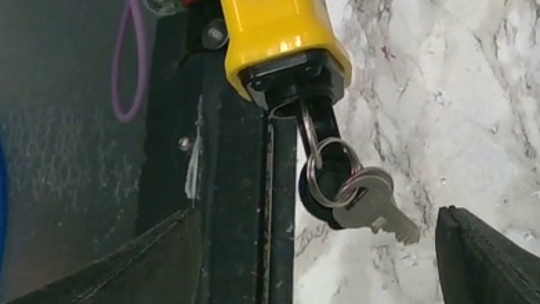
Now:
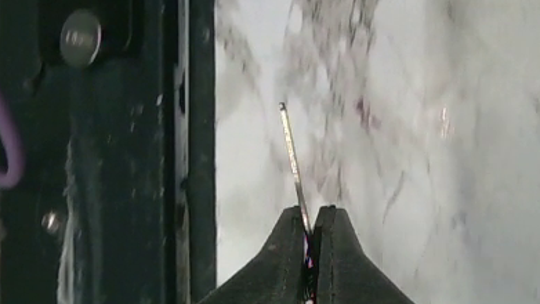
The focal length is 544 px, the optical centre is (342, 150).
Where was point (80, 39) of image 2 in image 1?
[217, 33]
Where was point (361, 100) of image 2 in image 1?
[384, 46]
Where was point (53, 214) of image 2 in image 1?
[186, 138]
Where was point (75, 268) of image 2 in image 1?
[199, 169]
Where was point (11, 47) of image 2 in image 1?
[163, 47]
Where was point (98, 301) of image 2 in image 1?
[214, 187]
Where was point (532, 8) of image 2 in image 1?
out of view
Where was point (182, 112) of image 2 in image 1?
hidden
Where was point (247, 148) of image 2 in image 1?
hidden
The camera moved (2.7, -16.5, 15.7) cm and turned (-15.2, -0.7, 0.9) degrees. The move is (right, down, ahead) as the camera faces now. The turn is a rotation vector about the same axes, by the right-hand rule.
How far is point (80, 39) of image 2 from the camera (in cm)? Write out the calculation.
Match in image 1: (217, 33)
Lens distortion: small
With the camera's turn undone = (217, 33) rotated by (15.2, 0.7, -0.9) degrees = (209, -128)
Shift in y = -128 - 39 = -167 px
Pixels from centre = -128 - 150 = -278 px
Depth = (focal length * move down - pixels from centre * move ahead) / shift = (544 * (-16.5) - (-278) * 15.7) / (-167) = (-8976 - (-4364.6)) / (-167) = -4611.4 / (-167) = 27.6 cm
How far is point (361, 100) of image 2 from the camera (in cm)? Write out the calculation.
Match in image 1: (384, 46)
Lens distortion: small
With the camera's turn undone = (384, 46) rotated by (15.2, 0.7, -0.9) degrees = (392, -117)
Shift in y = -117 - 100 = -217 px
Pixels from centre = -117 - 150 = -267 px
Depth = (focal length * move down - pixels from centre * move ahead) / shift = (544 * (-16.5) - (-267) * 15.7) / (-217) = (-8976 - (-4191.9)) / (-217) = -4784.1 / (-217) = 22.0 cm
